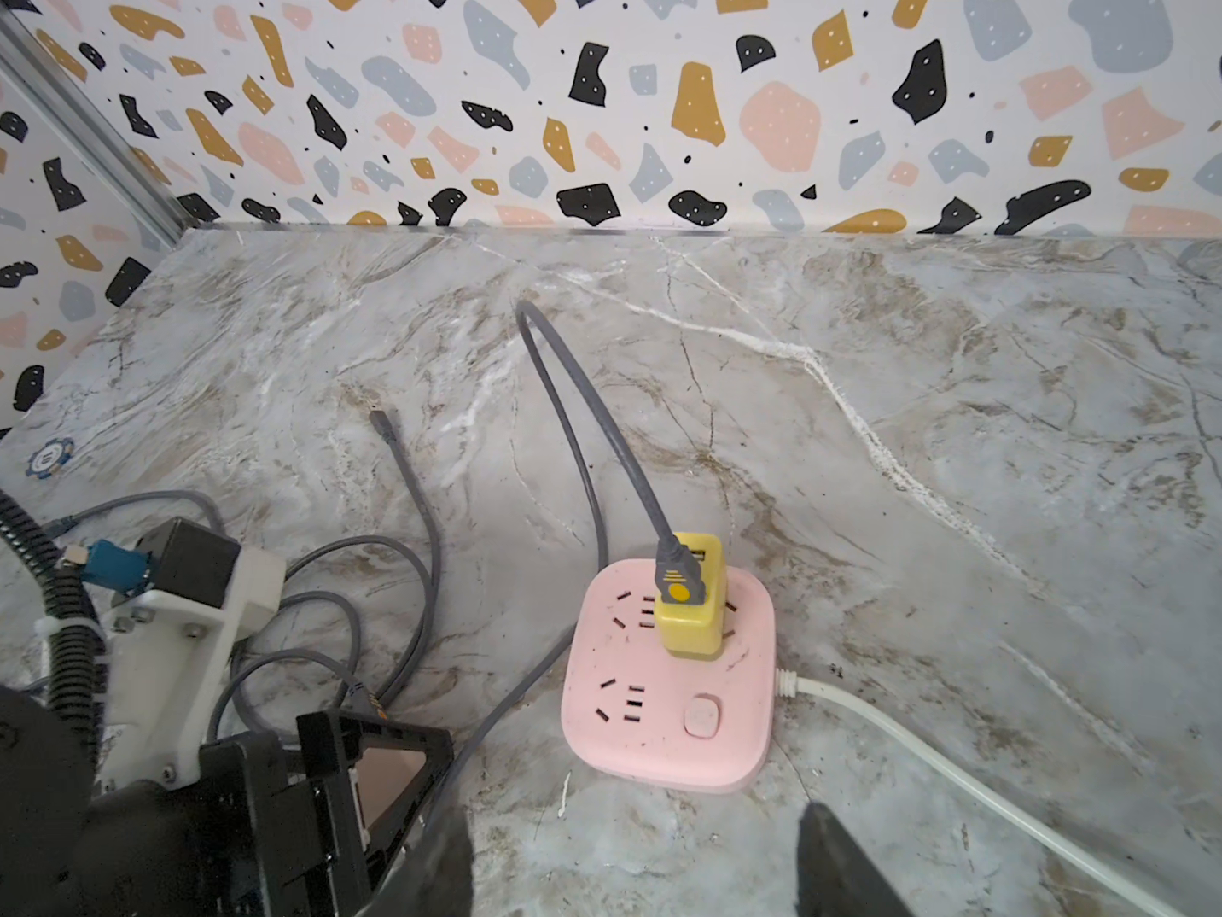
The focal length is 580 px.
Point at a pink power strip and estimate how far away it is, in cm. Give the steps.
Pixel: (666, 720)
Edges: (568, 665), (774, 685)
Apparent size = sqrt((774 - 568)**2 + (685 - 665)**2) = 207 px
Real size ~ 9.7 cm
Distance = focal length * real size / apparent size = 580 * 9.7 / 207 = 27.2 cm
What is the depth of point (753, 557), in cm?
32.1
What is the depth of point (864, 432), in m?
0.347
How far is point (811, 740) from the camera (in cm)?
27.0
